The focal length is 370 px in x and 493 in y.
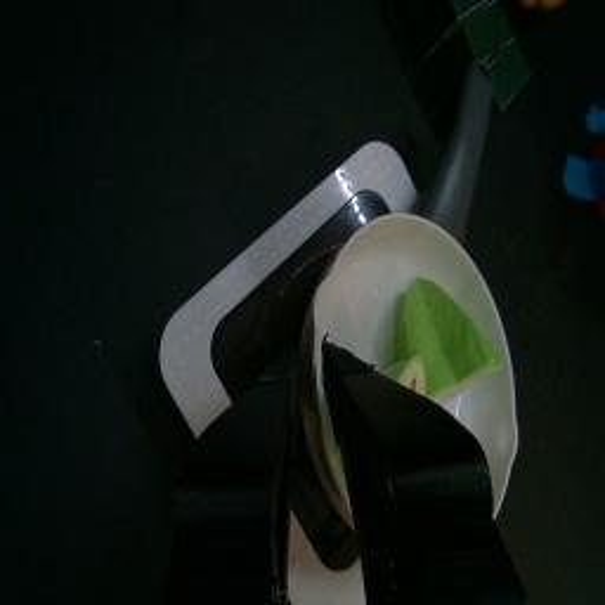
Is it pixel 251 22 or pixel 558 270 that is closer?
pixel 251 22

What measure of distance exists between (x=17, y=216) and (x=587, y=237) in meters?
0.390

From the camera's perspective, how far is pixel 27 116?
7.46 inches

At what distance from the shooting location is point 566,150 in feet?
0.963

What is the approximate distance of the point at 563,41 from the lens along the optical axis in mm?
298

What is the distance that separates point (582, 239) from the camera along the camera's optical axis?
0.294 meters

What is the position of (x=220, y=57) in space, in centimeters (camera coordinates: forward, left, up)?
(21.9, 4.9, 11.0)

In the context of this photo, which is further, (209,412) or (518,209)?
(518,209)

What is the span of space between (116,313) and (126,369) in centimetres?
2.3

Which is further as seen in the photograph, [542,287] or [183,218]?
[542,287]

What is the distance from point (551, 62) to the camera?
0.963 ft

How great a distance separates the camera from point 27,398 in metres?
0.184

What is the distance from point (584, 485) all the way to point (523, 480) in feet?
0.197

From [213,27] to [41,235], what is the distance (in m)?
0.130

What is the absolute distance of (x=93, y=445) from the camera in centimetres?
19.1

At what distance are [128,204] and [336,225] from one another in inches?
4.49

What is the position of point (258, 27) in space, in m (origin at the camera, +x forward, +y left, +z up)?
(0.226, 0.028, 0.128)

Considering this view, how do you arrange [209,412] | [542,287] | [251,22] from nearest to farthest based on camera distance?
1. [209,412]
2. [251,22]
3. [542,287]

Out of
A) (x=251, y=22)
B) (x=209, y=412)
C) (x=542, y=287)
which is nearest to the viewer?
(x=209, y=412)

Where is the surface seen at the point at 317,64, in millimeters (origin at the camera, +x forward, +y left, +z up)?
(236, -9, 115)

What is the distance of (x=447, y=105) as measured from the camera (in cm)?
26.2

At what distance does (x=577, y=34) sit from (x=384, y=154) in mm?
221

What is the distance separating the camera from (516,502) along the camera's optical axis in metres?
0.265
